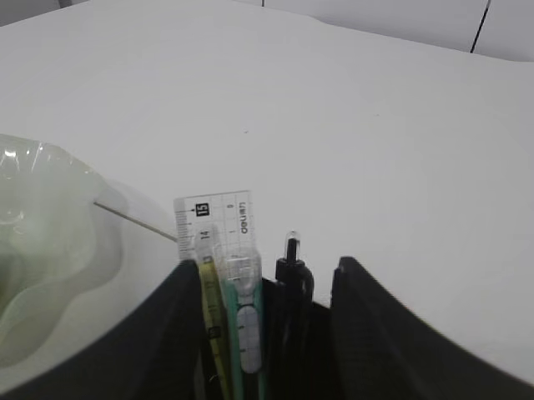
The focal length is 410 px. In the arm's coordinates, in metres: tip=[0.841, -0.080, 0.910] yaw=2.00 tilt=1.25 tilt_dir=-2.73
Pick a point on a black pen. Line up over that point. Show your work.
Black pen: pixel (293, 280)
Going straight down, the gripper lands at: (255, 368)
Error right in the image: about 0.015 m
Error up in the image: about 0.023 m
Image right, in the arm's axes = (cos(yaw), sin(yaw)) = (cos(2.00), sin(2.00)) = (-0.416, 0.909)
Image up, in the arm's axes = (-sin(yaw), cos(yaw)) = (-0.909, -0.416)
Move = error right * image right + error up * image up = 0.015 * (-0.416, 0.909) + 0.023 * (-0.909, -0.416) = (-0.027, 0.004) m
Goal = tip + move = (0.841, -0.080) + (-0.027, 0.004) = (0.814, -0.076) m
Length of the move = sqrt((-0.027)^2 + 0.004^2) = 0.027 m
Lined up already (within 0.02 m)? 0.027 >= 0.02, so no
